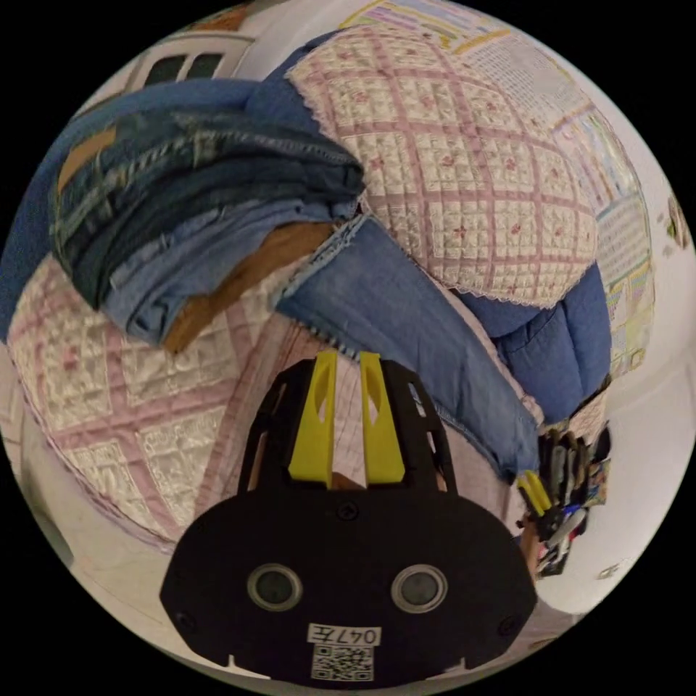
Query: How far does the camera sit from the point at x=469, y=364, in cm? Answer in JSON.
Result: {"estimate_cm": 61.0}
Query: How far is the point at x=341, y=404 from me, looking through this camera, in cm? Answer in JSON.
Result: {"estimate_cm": 32.6}
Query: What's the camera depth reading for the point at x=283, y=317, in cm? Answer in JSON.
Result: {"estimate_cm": 32.9}
